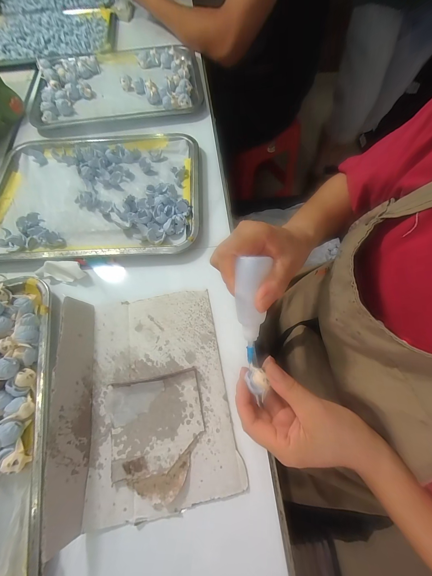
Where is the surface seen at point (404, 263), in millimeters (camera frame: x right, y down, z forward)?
(166, -21, 212)

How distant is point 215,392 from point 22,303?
0.890 feet

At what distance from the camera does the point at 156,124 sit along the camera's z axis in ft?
1.565

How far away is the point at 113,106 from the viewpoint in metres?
0.521

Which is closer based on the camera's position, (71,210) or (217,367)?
(217,367)

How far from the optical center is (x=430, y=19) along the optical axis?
800 millimetres

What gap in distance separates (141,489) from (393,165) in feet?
1.343

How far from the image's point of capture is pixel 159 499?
237mm

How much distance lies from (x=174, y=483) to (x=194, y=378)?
100 mm

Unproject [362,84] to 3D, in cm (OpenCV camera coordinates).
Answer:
(57.7, -80.1, 94.2)

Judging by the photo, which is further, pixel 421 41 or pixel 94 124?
pixel 421 41

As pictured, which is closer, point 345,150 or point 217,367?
point 217,367

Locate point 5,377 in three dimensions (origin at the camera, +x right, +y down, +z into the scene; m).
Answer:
(-0.236, 0.101, 0.269)

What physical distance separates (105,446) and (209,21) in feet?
2.741

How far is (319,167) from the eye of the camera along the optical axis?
124.9 centimetres

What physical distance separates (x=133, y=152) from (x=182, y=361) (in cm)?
38.9

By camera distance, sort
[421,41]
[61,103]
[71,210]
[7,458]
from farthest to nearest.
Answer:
1. [421,41]
2. [61,103]
3. [71,210]
4. [7,458]

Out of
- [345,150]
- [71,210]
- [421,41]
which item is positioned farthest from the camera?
[345,150]

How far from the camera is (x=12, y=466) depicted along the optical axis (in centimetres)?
24.1

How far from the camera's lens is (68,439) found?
0.783ft

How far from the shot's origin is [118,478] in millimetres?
244

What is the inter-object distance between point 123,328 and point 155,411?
0.111m

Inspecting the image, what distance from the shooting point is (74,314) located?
28.8 cm
